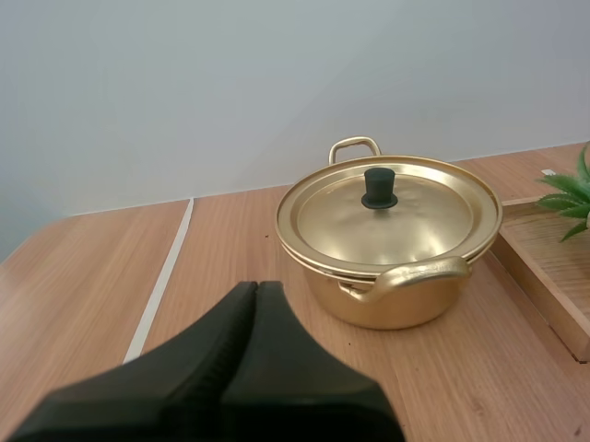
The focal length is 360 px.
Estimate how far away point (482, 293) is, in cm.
28.8
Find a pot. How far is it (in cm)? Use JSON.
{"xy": [388, 232], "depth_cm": 25.1}
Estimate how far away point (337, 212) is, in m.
0.282
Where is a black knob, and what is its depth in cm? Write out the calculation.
Location: (380, 179)
Edges: (379, 168), (379, 208)
Span in pixels = 208 - 168 = 40 px
Actual span ≈ 3.1 cm
Distance = focal length · actual span / span in pixels = 360 · 3.1 / 40 = 27.9 cm
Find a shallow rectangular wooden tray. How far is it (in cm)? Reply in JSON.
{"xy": [549, 269], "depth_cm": 28.8}
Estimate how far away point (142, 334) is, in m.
0.301
